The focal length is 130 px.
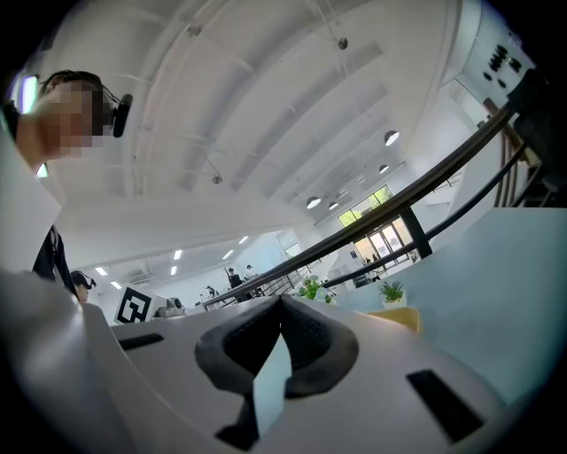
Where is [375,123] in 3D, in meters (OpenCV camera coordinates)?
(2.920, -3.376, 3.057)

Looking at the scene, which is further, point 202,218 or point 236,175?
point 236,175

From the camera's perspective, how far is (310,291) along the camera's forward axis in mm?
424

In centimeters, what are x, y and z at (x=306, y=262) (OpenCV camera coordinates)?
(13.9, 17.9, 74.7)

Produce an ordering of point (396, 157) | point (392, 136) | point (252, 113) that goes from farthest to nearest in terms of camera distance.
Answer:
point (396, 157), point (392, 136), point (252, 113)

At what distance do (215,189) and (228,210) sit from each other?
2.196 ft

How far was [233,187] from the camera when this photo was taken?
367.3cm

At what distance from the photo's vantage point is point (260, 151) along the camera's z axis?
313.7 centimetres

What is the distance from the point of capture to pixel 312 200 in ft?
12.890

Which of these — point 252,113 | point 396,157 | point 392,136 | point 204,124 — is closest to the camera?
point 204,124

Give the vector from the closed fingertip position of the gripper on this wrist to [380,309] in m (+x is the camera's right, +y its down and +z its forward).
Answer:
(0.295, 0.178, 0.203)

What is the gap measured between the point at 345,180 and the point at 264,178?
10.707 feet

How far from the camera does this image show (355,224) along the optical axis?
1.902ft

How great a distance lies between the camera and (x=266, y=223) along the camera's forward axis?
13.752 feet

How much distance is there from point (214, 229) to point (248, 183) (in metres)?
1.840

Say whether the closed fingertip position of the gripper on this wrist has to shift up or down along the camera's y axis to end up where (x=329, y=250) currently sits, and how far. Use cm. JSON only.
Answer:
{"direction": "down", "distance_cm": 5.0}

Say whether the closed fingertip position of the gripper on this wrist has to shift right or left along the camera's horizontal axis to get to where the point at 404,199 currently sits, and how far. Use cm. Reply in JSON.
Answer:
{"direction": "right", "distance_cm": 52.4}

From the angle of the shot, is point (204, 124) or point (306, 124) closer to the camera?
point (204, 124)

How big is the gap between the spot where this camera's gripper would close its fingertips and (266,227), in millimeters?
4098

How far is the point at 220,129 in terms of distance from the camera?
1.948m

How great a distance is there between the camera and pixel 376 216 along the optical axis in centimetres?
52.0

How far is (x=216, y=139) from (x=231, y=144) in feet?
1.557

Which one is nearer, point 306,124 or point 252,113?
point 252,113

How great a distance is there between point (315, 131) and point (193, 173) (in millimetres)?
3247

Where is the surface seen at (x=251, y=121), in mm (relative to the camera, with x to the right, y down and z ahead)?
(-645, -2231, 2272)

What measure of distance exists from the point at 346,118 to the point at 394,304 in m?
4.480

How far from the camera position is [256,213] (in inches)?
160.81
